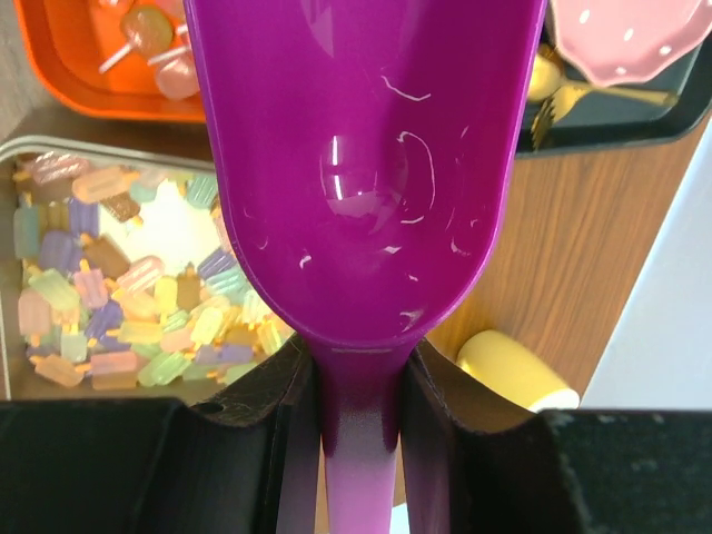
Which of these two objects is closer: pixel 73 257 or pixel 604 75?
pixel 73 257

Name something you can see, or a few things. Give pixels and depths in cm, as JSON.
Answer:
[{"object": "purple scoop", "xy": [362, 167], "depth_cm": 9.1}]

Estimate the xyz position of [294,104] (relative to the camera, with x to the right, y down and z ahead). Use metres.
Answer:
(-0.014, -0.033, 0.084)

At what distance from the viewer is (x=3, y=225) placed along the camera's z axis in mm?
226

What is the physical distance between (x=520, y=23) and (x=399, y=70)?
22 millimetres

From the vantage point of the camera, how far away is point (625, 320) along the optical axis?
0.557 m

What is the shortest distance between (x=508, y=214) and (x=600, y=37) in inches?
5.69

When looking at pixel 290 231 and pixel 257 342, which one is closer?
pixel 290 231

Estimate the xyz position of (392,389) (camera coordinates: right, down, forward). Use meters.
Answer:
(0.007, 0.029, 0.109)

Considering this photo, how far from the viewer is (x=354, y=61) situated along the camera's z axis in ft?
0.268

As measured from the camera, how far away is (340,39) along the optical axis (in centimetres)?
8.0

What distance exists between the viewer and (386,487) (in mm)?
120

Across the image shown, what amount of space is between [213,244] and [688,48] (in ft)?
1.239

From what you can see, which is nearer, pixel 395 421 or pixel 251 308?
pixel 395 421

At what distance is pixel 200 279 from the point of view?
0.299 m

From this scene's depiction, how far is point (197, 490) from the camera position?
4.5cm

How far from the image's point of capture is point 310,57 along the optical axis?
8.1 cm

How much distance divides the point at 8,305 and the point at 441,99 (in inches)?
10.85
